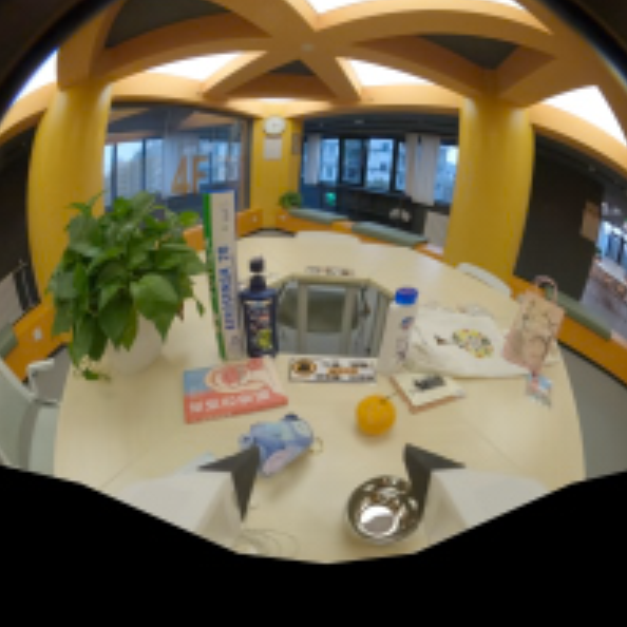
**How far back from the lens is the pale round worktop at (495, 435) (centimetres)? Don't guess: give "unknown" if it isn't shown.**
44.1 cm

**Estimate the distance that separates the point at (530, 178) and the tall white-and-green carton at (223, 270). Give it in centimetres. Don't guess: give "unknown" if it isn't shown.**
308.0 cm

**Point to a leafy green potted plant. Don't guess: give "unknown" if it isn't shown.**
(118, 283)

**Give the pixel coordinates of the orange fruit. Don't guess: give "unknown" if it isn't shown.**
(375, 416)

